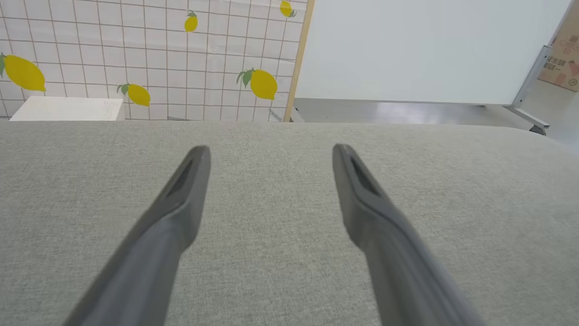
- Given 310 cm, is the surface at (445, 104) nearer the camera than that? (Y/N)
- Y
- distance camera the surface at (544, 10)
- ~117.5 cm
- Is the distance from the camera to the surface at (535, 125) greater than the distance to the surface at (425, 163)? (Y/N)
- Y
- Which lies at the greater depth: the surface at (294, 269) or the surface at (218, 20)?
- the surface at (218, 20)
- Range to the surface at (302, 237)?
- ~22.8 cm
